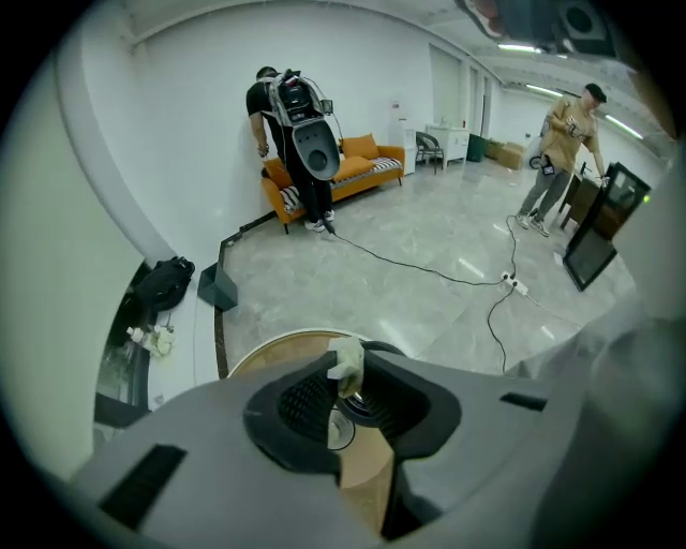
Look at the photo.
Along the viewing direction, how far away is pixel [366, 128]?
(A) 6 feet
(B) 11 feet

(A)

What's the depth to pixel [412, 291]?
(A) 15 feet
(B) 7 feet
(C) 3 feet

(C)

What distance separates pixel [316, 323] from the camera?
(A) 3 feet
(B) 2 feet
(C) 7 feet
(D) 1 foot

(A)

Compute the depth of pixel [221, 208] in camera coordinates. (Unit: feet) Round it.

5 feet

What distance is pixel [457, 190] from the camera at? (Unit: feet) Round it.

6 feet

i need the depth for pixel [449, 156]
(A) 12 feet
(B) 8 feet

(B)

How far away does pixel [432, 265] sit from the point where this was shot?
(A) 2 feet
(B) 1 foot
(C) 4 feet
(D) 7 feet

(C)

